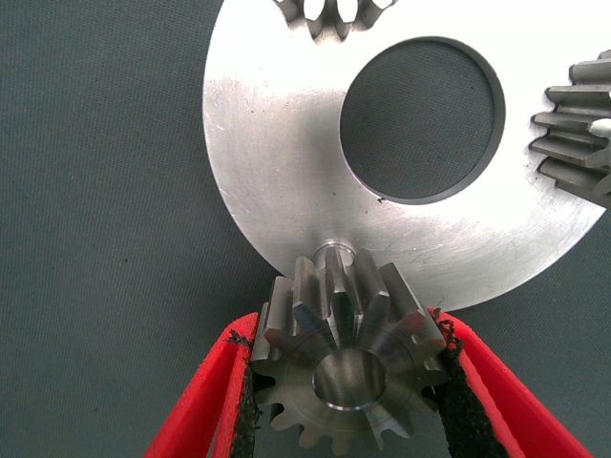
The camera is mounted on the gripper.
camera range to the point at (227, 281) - 14.2 centimeters
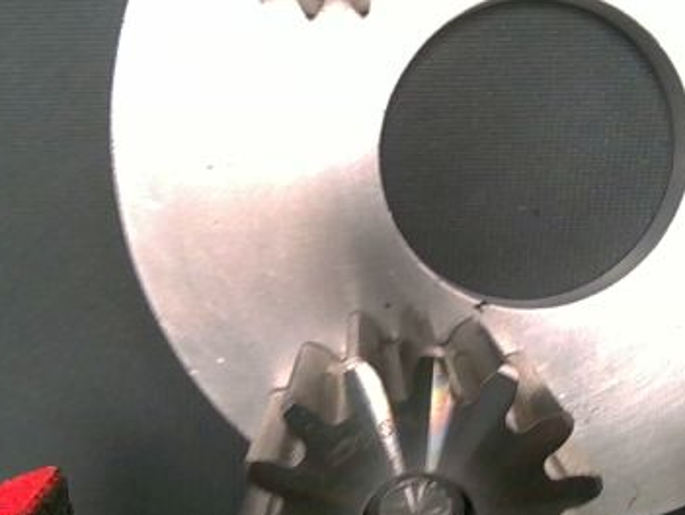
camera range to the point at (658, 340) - 12.9 centimeters
